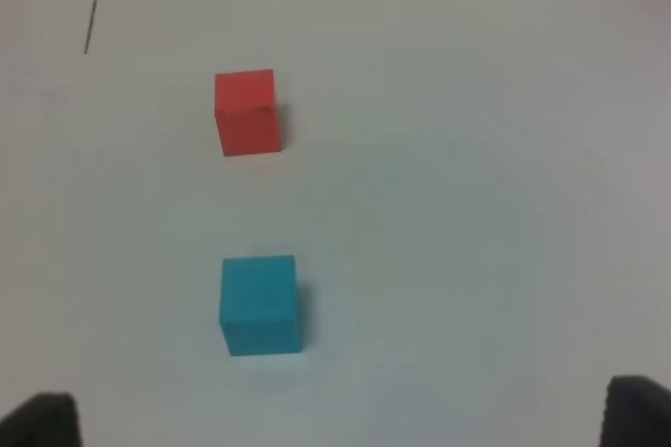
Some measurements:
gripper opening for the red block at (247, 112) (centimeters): 4.0
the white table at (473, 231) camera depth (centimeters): 42.6
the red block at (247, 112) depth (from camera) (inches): 17.8
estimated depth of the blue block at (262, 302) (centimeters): 36.7
